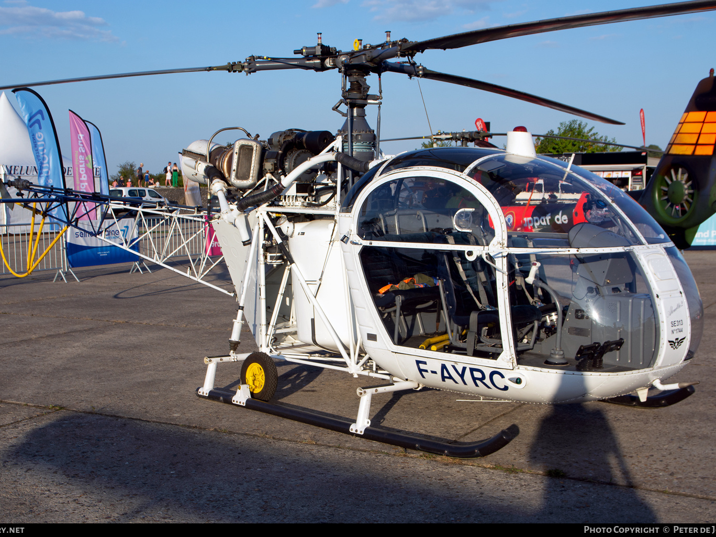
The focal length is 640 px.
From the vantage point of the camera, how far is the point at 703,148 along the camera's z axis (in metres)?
12.8

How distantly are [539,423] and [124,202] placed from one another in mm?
5508

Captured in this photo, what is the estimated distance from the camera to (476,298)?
495 cm

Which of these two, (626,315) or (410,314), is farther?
(410,314)

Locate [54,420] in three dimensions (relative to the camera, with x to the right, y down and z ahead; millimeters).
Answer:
(-2560, 1276, 5383)

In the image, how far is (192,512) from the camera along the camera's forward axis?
3720mm

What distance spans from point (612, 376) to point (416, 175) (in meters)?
1.92

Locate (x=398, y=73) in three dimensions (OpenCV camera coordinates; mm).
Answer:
(354, -1709, 5645)

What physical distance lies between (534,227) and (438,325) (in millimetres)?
1234

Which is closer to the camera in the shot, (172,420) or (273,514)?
(273,514)

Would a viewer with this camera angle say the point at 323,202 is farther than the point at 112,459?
Yes

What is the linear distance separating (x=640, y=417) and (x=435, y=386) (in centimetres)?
188

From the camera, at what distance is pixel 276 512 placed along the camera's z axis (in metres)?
3.71

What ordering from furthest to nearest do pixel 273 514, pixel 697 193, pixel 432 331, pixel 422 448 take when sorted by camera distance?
1. pixel 697 193
2. pixel 432 331
3. pixel 422 448
4. pixel 273 514

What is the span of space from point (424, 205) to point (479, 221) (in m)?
0.55

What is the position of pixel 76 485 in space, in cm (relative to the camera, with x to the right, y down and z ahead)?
(-180, 139, 409)

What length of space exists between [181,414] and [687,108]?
11.9 meters

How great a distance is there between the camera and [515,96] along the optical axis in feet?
19.3

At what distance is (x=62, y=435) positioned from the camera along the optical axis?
5012 millimetres

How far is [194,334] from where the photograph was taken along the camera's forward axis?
349 inches

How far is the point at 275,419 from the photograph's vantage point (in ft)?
18.0

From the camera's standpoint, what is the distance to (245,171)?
6424mm

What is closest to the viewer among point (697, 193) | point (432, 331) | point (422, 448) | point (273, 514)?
point (273, 514)
